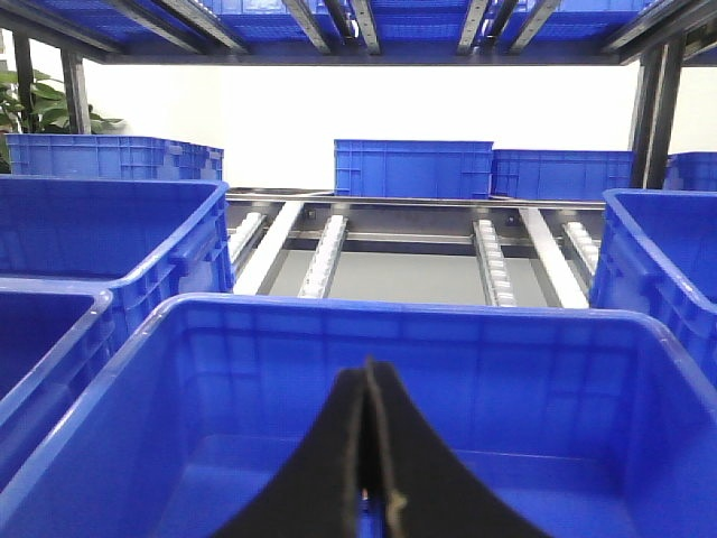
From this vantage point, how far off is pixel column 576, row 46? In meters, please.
1.740
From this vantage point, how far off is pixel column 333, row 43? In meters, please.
1.840
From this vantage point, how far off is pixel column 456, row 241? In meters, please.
1.086
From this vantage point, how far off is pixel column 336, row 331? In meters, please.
0.484
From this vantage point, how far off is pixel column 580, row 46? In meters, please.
1.737
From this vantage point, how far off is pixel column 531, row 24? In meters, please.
1.451
